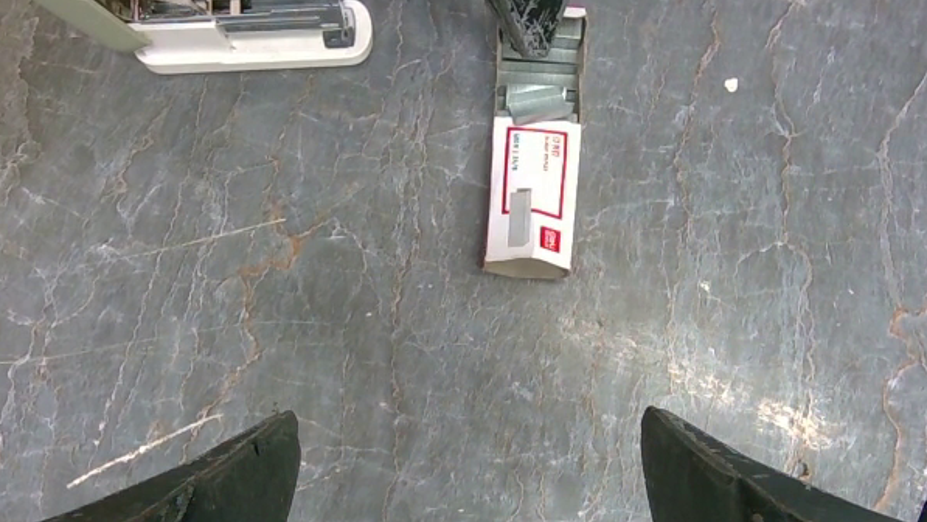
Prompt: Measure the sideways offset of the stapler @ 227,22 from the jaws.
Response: 10.2 centimeters to the left

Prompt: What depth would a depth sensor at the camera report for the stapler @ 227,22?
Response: 25.4 centimeters

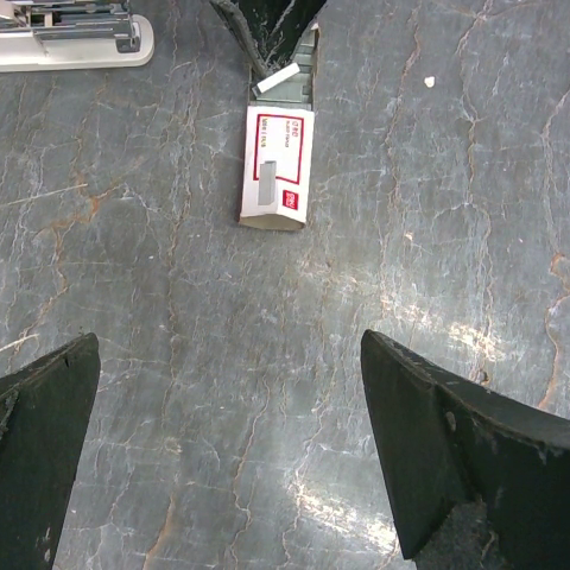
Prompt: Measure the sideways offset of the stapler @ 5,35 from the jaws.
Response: 12.1 centimeters to the left

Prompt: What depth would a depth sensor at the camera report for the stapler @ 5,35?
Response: 24.9 centimeters

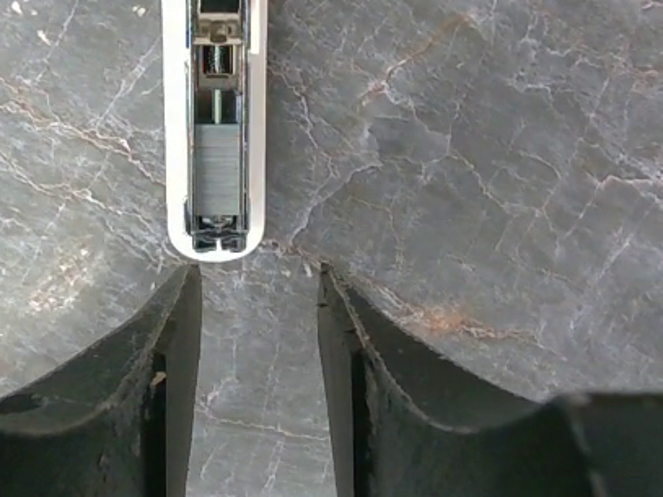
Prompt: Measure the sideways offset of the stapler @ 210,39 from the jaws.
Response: 1.1 centimeters to the left

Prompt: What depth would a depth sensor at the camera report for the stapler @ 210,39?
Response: 16.1 centimeters

